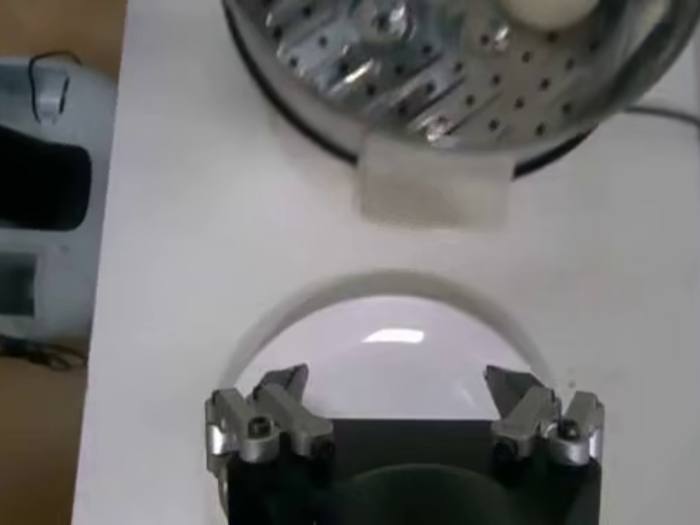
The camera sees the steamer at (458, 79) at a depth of 0.321 m.
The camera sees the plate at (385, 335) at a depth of 0.425 m.
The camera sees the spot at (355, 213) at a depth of 0.458 m.
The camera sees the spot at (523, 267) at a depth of 0.459 m.
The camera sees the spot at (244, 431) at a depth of 0.148 m.
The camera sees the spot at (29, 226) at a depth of 0.939 m.
